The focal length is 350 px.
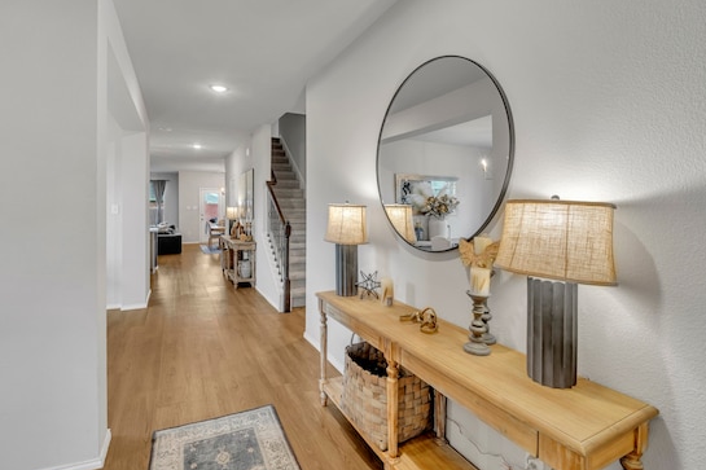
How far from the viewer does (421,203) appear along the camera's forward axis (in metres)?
1.94

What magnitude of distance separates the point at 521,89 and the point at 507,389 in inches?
44.3

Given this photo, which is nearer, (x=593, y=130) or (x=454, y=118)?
(x=593, y=130)

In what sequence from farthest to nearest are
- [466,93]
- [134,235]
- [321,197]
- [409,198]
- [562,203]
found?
[134,235] > [321,197] > [409,198] > [466,93] > [562,203]

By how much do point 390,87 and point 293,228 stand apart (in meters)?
3.49

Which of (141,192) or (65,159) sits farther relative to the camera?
(141,192)

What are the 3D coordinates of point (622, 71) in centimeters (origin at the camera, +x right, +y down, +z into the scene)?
(84, -51, 109)

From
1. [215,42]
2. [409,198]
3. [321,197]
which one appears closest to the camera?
[409,198]

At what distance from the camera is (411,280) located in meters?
2.06

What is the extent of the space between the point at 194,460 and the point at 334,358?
1330 mm

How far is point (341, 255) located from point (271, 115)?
323 centimetres

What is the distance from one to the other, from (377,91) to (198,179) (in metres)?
11.7

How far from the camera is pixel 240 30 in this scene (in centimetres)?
240

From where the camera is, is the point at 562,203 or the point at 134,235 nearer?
the point at 562,203

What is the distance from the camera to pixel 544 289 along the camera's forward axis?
1127 millimetres

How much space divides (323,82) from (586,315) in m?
2.72

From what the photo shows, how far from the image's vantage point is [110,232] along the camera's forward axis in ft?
14.5

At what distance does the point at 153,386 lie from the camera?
258cm

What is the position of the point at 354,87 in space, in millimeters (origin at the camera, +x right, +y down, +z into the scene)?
(6, -1122, 2565)

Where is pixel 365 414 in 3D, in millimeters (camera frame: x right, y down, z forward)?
(64, 936, 1856)

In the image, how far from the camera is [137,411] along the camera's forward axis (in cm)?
227

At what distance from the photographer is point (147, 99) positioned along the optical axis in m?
3.96

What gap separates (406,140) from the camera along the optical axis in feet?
6.61
